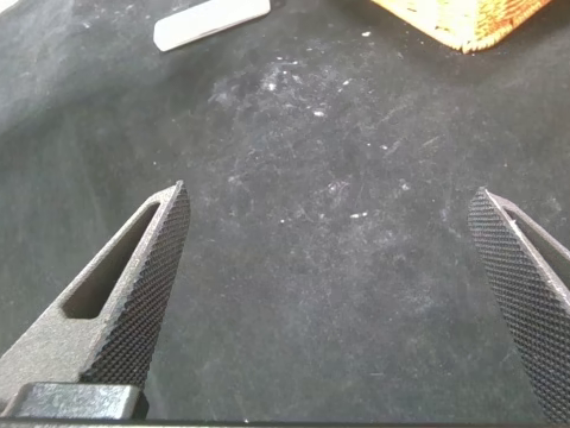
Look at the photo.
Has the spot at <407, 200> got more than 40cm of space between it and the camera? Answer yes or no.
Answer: no
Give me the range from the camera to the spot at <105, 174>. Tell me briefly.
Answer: Approximately 35.8cm.
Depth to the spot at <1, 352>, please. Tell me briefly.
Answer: It's about 30.2cm away.
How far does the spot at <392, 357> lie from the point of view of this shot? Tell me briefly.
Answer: Roughly 21.4cm.
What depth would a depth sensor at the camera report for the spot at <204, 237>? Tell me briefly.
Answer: Depth: 29.3cm.
